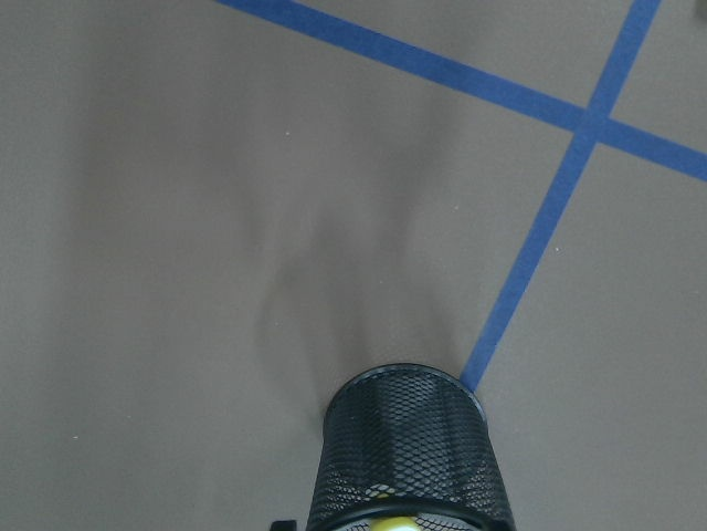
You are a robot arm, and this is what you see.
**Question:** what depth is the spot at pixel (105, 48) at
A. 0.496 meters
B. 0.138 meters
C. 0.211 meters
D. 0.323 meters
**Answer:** C

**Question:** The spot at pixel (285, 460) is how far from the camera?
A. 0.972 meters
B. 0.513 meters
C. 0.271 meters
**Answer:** C

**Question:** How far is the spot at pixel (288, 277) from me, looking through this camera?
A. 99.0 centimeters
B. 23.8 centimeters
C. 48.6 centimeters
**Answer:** B

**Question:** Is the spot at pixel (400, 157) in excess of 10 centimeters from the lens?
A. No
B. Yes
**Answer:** B

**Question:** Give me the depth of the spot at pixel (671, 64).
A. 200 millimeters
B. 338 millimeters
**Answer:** A

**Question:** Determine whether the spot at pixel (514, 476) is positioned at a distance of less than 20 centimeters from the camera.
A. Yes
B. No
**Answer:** B

